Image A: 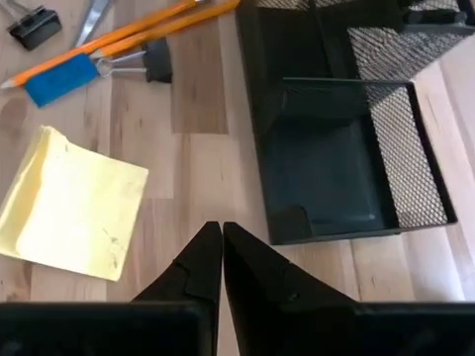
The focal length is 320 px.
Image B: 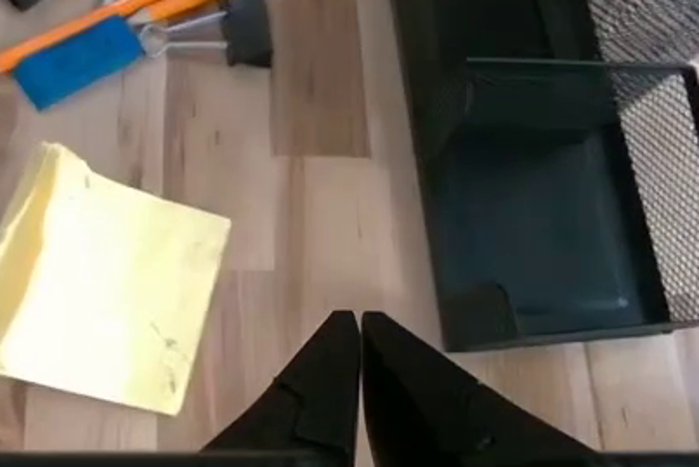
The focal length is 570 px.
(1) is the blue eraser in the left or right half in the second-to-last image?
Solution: left
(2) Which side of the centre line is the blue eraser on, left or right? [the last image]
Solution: left
